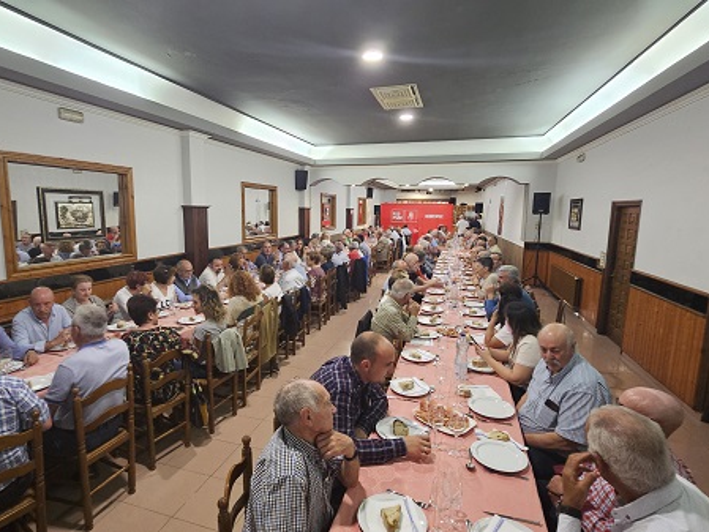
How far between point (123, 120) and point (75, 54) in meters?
1.16

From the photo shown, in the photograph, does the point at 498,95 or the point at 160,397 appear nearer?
the point at 160,397

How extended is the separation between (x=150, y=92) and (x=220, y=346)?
3609 mm

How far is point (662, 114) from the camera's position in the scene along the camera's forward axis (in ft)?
15.6

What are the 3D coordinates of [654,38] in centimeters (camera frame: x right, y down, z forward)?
(284, -217, 385)

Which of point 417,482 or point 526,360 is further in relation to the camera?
point 526,360

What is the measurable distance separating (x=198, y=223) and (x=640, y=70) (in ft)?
20.4

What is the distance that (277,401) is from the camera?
143 cm

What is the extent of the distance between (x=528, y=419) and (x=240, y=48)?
4070mm

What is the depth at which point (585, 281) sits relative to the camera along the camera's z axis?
7064 mm

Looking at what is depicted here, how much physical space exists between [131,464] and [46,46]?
3.95 metres

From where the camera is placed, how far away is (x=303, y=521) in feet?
4.22

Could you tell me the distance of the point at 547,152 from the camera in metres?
8.20

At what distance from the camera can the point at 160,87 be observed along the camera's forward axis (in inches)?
191

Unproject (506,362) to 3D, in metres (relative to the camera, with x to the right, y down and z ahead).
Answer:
(1.20, 0.77, 3.14)

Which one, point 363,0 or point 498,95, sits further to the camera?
point 498,95

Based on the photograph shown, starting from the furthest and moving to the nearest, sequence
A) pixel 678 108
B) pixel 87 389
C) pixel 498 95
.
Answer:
pixel 498 95 → pixel 678 108 → pixel 87 389

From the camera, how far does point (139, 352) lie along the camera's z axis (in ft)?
8.76

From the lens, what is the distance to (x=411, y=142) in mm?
9203

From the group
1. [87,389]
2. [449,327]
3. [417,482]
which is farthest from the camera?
[449,327]

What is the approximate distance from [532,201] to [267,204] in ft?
21.3

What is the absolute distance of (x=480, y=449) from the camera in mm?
1835

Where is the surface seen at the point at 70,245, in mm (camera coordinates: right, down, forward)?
(-4371, -315, 5599)
